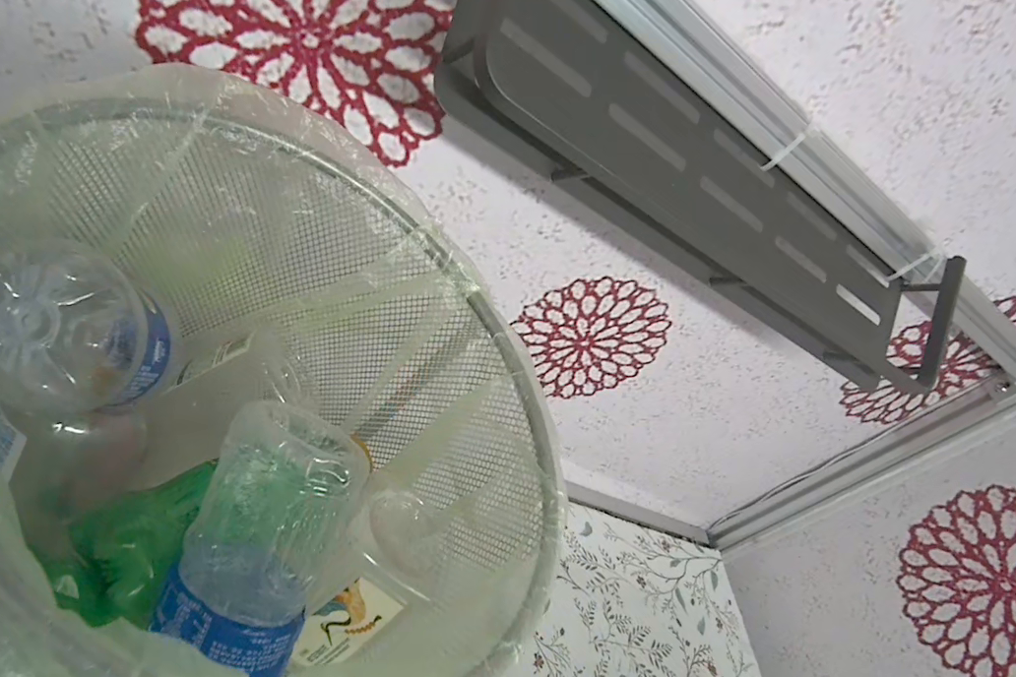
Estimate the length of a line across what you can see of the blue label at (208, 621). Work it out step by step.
Physical size: about 5.7 cm
Opposite edges: (160, 602), (290, 656)
Size in the image = sqrt((290 - 160)^2 + (656 - 602)^2) = 141 px
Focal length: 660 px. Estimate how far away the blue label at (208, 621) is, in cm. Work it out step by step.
Depth = focal length * physical size / size in the image = 660 * 5.7 / 141 = 26.7 cm
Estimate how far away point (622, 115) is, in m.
0.373
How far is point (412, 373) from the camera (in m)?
0.357
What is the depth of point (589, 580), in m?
0.711
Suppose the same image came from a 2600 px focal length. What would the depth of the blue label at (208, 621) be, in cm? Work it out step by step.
Depth = focal length * physical size / size in the image = 2600 * 5.7 / 141 = 105.1 cm
